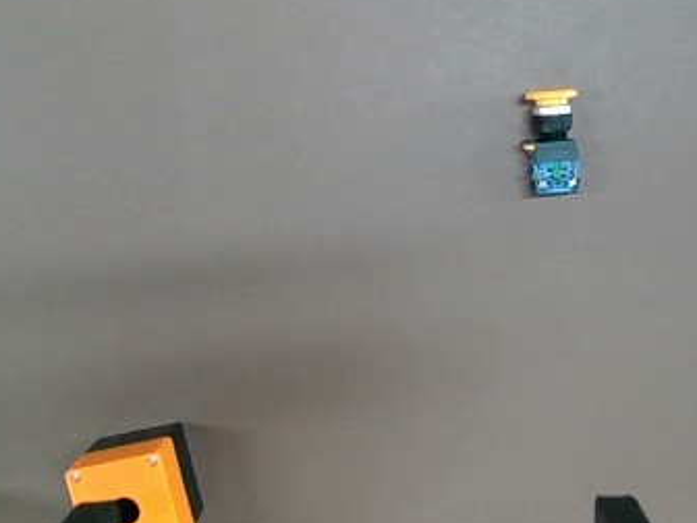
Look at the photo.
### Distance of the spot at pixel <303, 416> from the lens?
655 mm.

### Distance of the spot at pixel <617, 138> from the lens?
600 mm.

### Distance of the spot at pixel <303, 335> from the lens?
644 mm.

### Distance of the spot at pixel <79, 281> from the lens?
647 mm.

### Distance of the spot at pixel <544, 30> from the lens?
589 mm.

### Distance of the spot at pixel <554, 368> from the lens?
636 mm.

